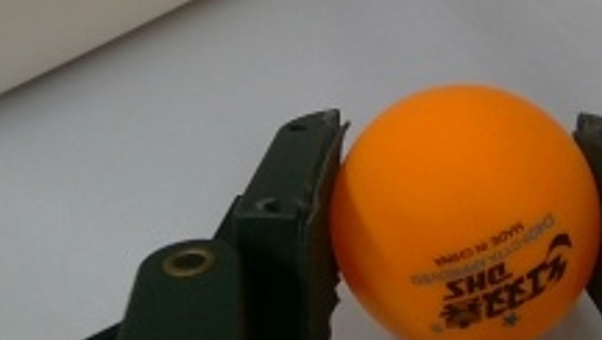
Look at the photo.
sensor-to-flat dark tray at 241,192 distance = Not in view.
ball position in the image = 466,221
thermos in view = 0.
